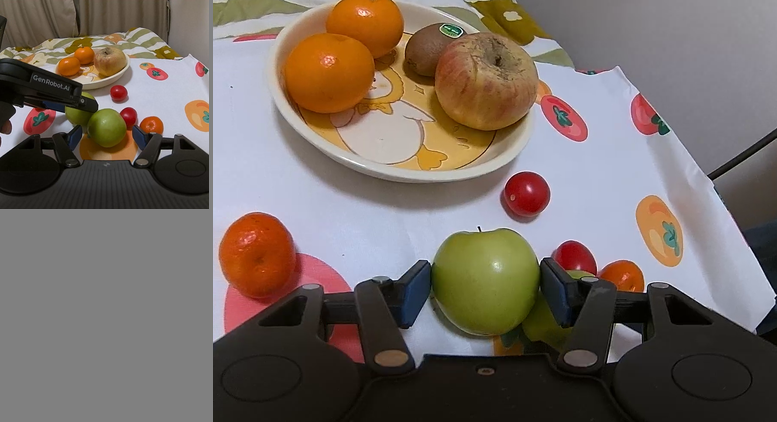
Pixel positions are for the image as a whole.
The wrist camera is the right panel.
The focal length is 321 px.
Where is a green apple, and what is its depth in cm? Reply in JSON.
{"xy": [486, 280], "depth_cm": 13.2}
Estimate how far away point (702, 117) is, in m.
0.670
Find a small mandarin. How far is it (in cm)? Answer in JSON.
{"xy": [623, 276], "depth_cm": 20.2}
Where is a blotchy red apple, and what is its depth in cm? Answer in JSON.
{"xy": [486, 81], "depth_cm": 18.7}
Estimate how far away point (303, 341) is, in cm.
6.1
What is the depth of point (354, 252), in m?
0.159
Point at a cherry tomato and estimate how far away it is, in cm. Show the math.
Pixel: (526, 194)
Endpoints: (509, 178), (542, 211)
Apparent span = sqrt((542 - 509)**2 + (211 - 178)**2) = 47 px
True span ~ 3.1 cm
Depth = focal length * true span / apparent span = 321 * 3.1 / 47 = 21.2 cm
